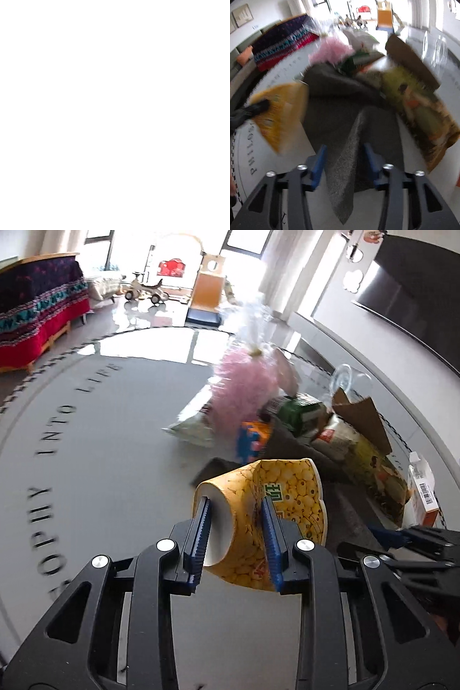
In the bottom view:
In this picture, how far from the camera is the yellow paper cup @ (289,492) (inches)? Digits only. 5.3
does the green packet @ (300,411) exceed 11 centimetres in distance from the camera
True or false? true
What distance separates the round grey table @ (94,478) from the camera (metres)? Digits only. 0.163
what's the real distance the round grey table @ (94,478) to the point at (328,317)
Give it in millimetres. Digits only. 2607
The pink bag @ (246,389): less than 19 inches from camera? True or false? true
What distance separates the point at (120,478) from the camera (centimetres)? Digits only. 17.1
